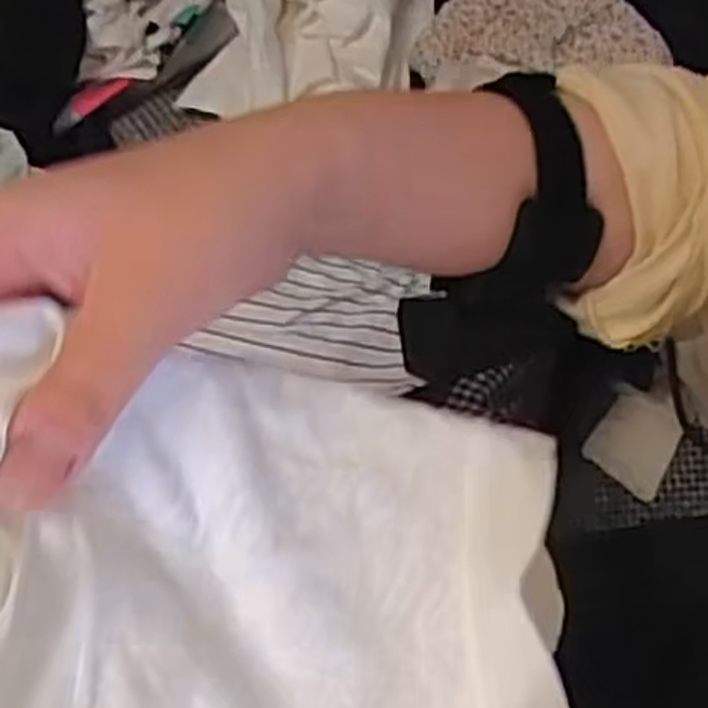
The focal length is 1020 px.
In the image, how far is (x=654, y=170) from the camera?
1.155 ft

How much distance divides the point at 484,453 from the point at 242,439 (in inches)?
2.91

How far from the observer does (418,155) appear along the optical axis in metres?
0.321

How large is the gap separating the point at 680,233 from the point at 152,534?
0.206m

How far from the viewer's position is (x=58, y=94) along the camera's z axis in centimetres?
79.9

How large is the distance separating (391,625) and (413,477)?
0.042 metres

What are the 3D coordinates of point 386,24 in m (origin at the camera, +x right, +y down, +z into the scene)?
(0.024, -0.253, 0.764)

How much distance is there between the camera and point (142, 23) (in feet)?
2.797

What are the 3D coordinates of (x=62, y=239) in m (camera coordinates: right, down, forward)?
(-0.073, -0.030, 0.270)

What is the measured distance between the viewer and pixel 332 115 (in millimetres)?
311

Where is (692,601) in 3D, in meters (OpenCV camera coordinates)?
(0.147, 0.107, 0.442)

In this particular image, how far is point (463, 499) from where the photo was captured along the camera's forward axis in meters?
0.311

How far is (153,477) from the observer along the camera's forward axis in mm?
283

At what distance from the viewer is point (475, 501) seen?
310 millimetres

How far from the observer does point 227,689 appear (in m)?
0.278

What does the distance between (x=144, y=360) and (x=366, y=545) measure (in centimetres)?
8.5

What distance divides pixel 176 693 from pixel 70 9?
26.81 inches

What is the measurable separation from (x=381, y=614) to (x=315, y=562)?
24 millimetres
